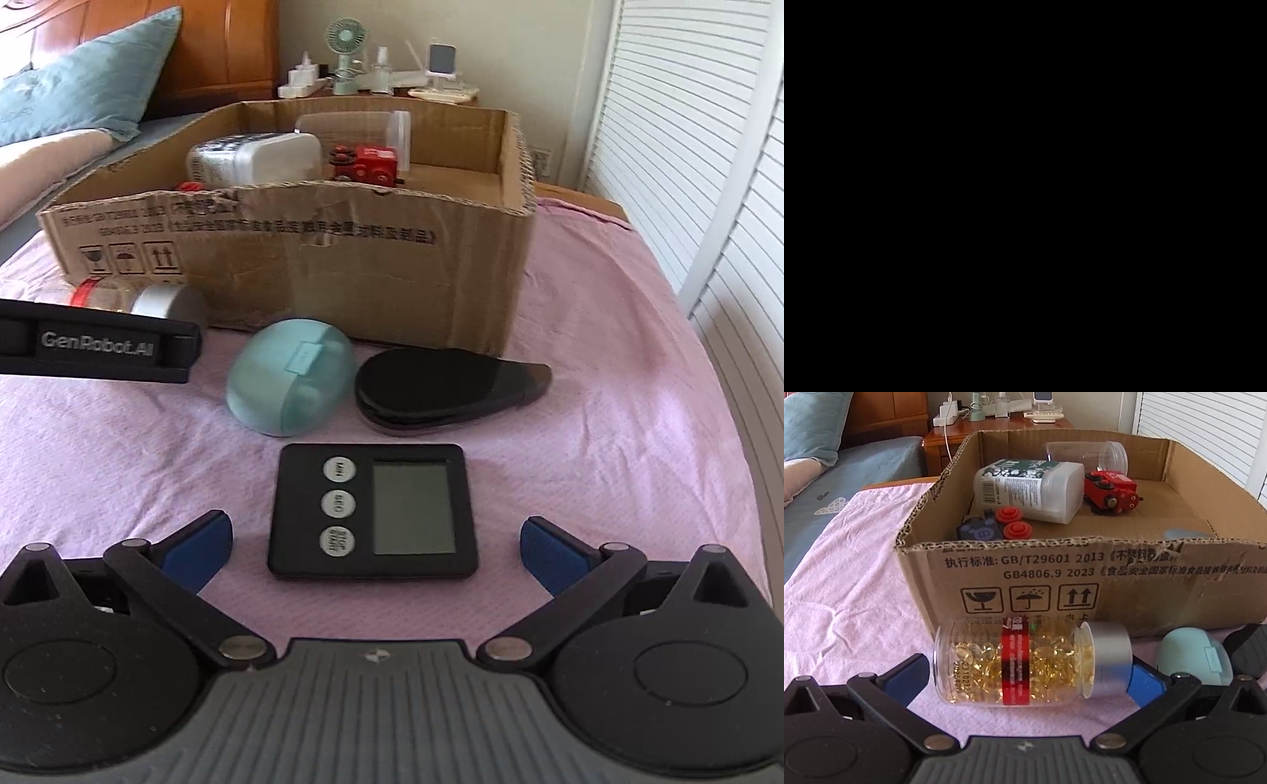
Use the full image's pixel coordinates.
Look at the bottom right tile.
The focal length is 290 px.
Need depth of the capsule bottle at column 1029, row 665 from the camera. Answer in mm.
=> approx. 122mm
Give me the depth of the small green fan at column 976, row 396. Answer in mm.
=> approx. 850mm
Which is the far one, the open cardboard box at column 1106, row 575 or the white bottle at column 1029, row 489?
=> the white bottle
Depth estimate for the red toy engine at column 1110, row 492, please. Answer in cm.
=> approx. 24.7cm
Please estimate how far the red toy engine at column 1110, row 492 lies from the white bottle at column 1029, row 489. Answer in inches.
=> approx. 3.2in
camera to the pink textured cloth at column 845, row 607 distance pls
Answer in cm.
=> approx. 19.9cm
